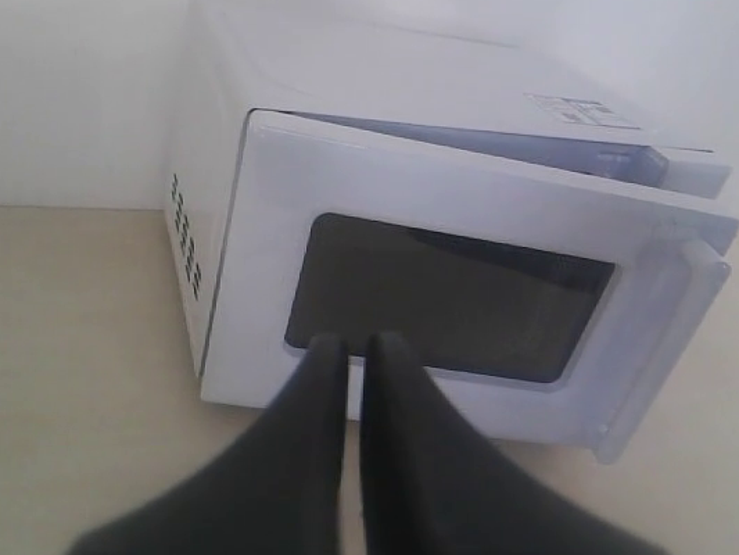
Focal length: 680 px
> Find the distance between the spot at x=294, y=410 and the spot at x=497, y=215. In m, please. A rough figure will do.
0.39 m.
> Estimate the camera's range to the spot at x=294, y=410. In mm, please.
89 mm.
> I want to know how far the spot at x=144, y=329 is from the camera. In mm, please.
602 mm.
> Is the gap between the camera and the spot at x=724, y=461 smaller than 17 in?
No.
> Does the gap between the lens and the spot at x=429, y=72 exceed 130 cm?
No.
